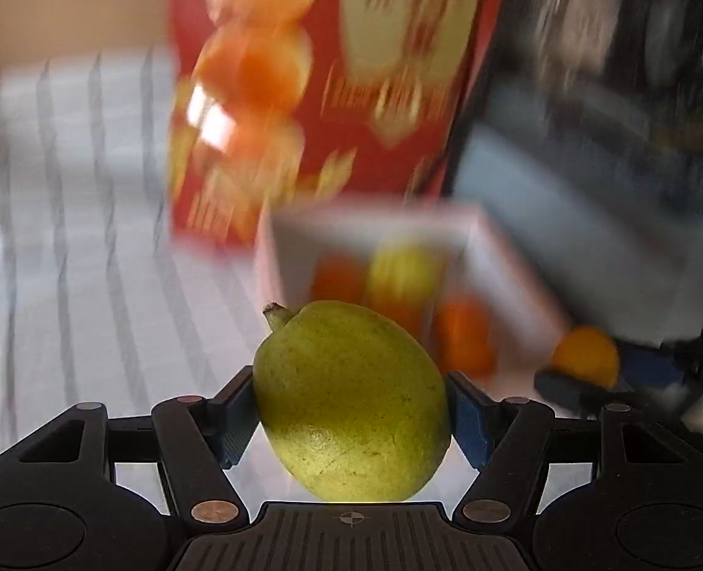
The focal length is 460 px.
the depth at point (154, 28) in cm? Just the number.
32.0
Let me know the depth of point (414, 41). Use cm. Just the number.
31.1
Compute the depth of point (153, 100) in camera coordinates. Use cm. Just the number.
35.6
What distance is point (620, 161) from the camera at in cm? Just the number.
35.4
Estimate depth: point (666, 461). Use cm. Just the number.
6.9
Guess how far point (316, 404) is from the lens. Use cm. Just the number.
11.6
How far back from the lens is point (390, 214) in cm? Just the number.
38.1
